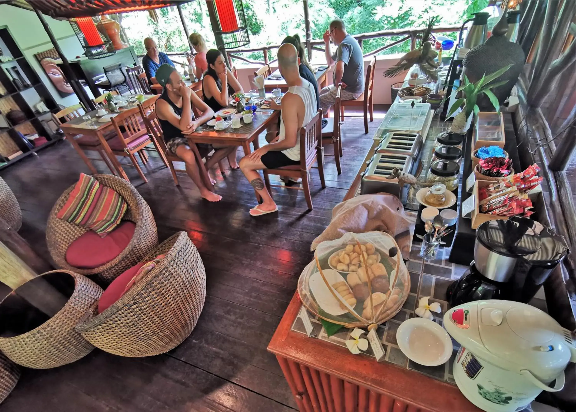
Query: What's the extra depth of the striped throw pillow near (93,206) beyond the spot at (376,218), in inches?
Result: 32.0
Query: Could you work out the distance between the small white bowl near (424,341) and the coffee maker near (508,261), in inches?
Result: 13.1
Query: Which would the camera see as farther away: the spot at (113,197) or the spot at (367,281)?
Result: spot at (113,197)
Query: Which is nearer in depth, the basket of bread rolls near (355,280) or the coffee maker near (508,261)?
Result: coffee maker
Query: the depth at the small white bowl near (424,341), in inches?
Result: 39.6
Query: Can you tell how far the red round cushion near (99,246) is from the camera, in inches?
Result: 82.1
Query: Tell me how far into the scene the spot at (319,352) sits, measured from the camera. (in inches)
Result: 41.0
